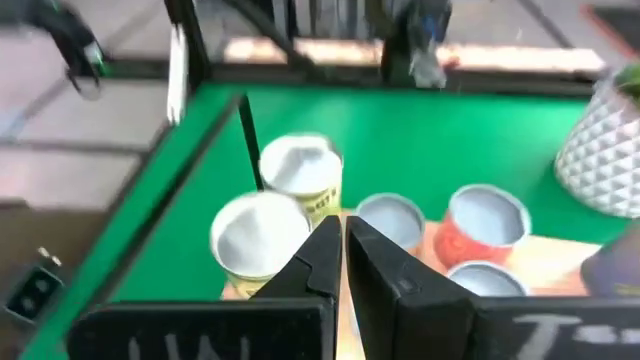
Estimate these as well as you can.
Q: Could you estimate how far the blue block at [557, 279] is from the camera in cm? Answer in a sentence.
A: I'd need a view that shows the blue block, and this one doesn't.
